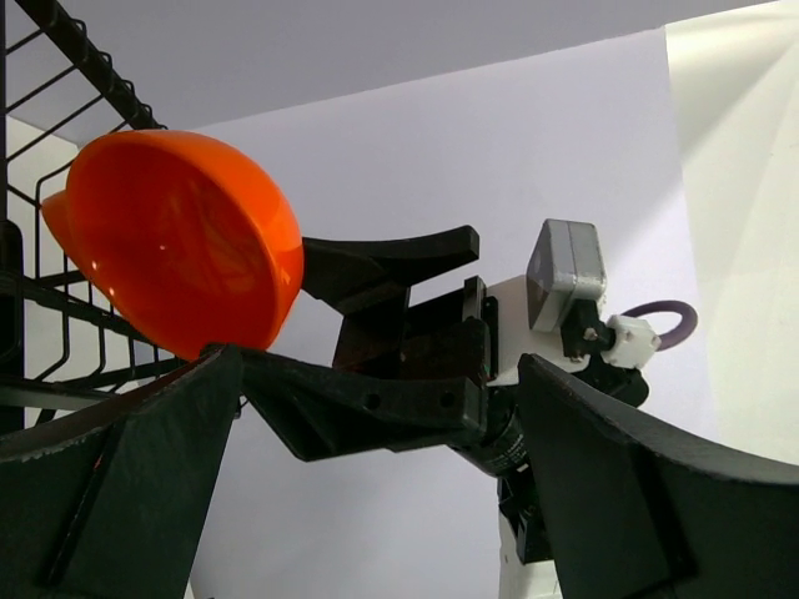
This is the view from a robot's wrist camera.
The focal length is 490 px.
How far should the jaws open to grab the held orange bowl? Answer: 10.6 cm
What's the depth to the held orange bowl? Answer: 24.7 cm
